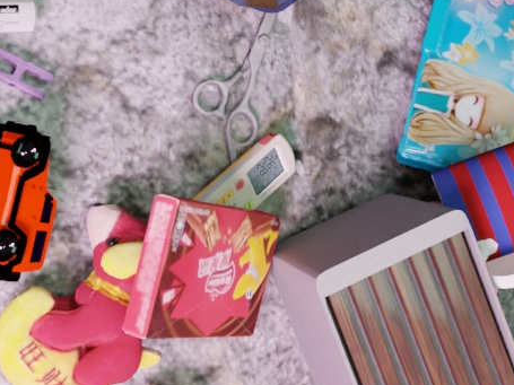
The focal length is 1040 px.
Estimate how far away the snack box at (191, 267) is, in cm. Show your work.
Edges: (218, 204), (184, 338)
Real size ≈ 9.3 cm
Size in pixels = sqrt((218 - 184)^2 + (338 - 204)^2) = 138 px
Distance = focal length * real size / size in pixels = 1040 * 9.3 / 138 = 70.1 cm
